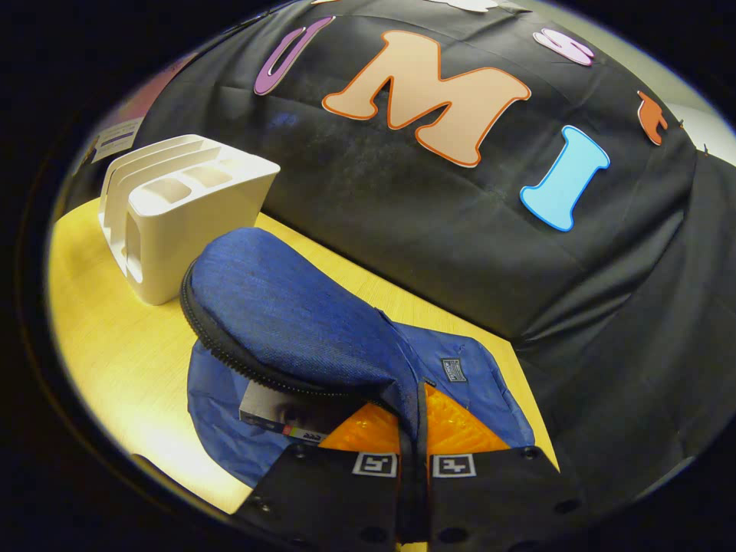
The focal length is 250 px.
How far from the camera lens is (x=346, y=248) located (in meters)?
0.57

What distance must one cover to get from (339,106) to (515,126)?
0.38 metres

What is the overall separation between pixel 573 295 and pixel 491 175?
1.405ft

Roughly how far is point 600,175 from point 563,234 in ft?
0.73

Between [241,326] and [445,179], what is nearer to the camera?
[241,326]

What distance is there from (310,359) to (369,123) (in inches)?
20.22

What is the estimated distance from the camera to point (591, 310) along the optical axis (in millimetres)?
478

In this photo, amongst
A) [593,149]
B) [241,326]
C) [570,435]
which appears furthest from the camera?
[570,435]

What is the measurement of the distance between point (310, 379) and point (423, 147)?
492 mm

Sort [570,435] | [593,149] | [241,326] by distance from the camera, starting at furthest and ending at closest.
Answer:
1. [570,435]
2. [593,149]
3. [241,326]

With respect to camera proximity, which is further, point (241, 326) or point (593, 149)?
point (593, 149)

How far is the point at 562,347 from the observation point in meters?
0.54

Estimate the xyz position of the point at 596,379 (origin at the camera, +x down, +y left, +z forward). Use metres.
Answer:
(0.368, -0.676, 0.431)

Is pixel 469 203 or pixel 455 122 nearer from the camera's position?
pixel 455 122

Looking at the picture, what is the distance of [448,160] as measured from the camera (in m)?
0.42

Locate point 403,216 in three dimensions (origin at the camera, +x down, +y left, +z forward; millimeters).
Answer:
(-145, -73, 508)

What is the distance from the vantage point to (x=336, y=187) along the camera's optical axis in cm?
51.0

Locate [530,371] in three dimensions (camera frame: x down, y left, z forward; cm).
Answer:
(35.6, -51.1, 60.6)

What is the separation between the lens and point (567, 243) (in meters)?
0.44

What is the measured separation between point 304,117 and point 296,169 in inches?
5.72

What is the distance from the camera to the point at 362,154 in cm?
46.0

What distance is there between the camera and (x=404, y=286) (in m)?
0.59

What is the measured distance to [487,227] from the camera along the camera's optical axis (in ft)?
1.57
